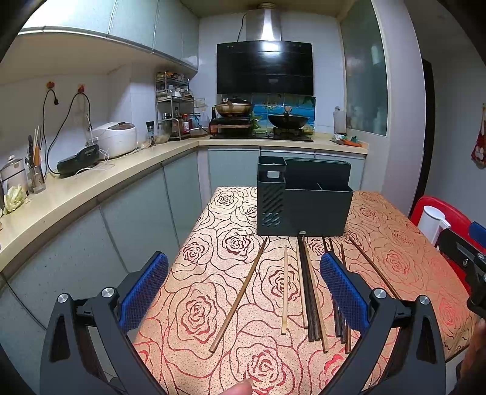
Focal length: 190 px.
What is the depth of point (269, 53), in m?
1.218
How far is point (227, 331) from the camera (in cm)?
20.9
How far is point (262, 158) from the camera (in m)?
0.405
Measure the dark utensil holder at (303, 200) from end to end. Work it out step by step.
Actual span ≈ 16.8 cm
Edges: (303, 235), (305, 158)
Span in the image = √((305 − 303)² + (235 − 158)²) = 77 px
